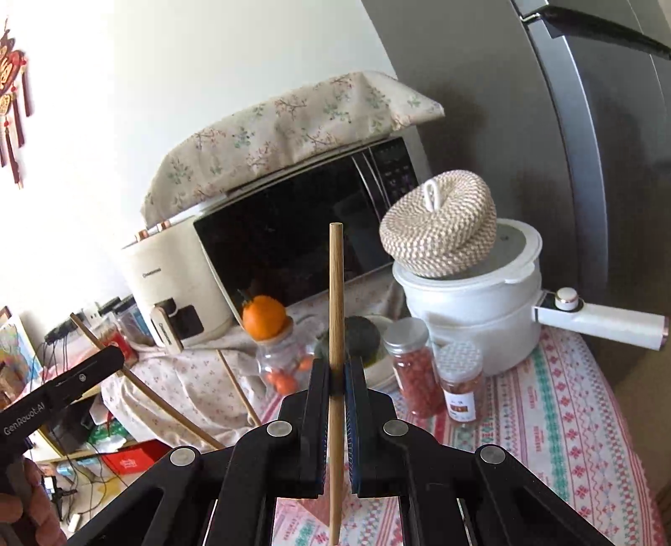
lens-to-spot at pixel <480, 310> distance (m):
0.368
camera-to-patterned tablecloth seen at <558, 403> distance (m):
0.326
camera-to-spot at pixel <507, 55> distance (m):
0.368
